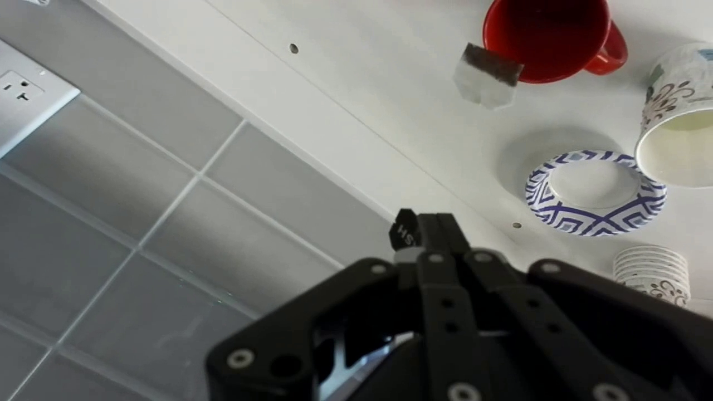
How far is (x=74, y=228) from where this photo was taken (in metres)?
0.386

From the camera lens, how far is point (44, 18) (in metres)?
0.436

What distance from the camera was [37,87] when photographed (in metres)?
0.410

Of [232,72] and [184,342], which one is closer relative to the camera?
[184,342]

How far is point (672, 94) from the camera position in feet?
1.098

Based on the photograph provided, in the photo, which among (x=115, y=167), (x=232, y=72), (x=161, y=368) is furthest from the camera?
(x=232, y=72)

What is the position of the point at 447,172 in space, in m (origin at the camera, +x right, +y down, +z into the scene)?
(0.131, -0.045, 0.609)

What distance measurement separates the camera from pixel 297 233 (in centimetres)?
49.4

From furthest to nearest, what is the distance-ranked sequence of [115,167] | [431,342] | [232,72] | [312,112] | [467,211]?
[467,211]
[312,112]
[232,72]
[115,167]
[431,342]

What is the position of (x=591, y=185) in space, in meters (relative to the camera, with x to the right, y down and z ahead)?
(0.298, -0.022, 0.525)

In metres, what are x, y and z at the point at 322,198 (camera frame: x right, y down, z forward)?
(-0.048, -0.005, 0.530)

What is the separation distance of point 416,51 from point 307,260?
0.911ft

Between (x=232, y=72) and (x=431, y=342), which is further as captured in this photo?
(x=232, y=72)

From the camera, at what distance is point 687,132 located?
383mm

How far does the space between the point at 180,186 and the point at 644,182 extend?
529 mm

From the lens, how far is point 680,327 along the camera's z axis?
94 millimetres

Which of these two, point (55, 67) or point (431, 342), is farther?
point (55, 67)

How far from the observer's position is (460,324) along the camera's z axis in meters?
0.090

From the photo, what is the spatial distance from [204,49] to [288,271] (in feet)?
0.973

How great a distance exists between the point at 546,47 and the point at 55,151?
0.465 m

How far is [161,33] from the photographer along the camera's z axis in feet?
1.608

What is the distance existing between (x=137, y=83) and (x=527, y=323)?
1.631 feet

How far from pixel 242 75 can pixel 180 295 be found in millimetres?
284
